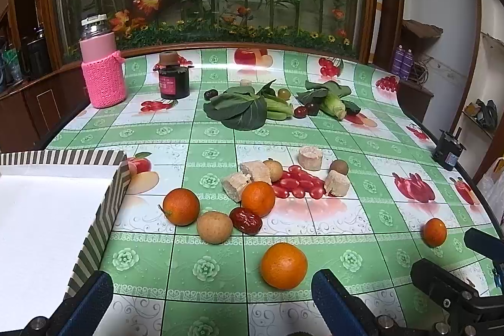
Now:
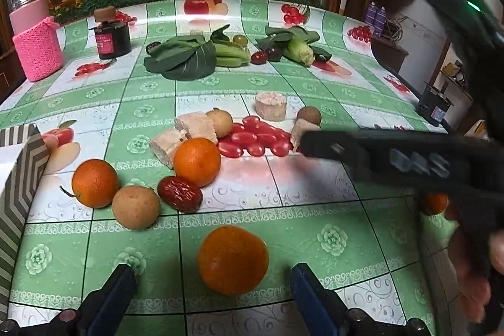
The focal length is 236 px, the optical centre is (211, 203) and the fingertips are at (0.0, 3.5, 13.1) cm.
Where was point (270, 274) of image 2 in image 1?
[306, 280]
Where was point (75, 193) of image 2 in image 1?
[166, 213]
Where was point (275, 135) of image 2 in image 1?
[312, 182]
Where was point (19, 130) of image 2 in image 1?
[107, 154]
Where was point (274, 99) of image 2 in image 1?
[313, 153]
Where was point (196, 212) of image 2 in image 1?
[256, 235]
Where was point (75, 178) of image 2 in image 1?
[168, 201]
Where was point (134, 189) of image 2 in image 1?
[216, 213]
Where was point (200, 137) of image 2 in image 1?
[261, 181]
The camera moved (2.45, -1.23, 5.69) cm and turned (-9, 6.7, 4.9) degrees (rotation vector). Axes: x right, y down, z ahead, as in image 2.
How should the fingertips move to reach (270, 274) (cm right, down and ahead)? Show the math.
Same point in image 1: (306, 280)
Lens distortion: too large to triangulate
Depth ≈ 12.4 cm
Right of the camera ≈ 3.2 cm
Down from the camera ≈ 3.9 cm
From the fingertips = (right, down, depth) - fingertips = (3.2, 3.9, 12.4) - (0.0, 3.5, 13.1) = (3.2, 0.4, -0.7) cm
Would closing now pinch that exact spot? maybe
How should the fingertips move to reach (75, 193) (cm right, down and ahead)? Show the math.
Same point in image 1: (166, 213)
Lens distortion: too large to triangulate
Depth ≈ 12.7 cm
Right of the camera ≈ -8.3 cm
Down from the camera ≈ -0.6 cm
From the fingertips = (right, down, depth) - fingertips = (-8.3, -0.6, 12.7) - (0.0, 3.5, 13.1) = (-8.3, -4.1, -0.4) cm
Would closing now pinch that exact spot? no
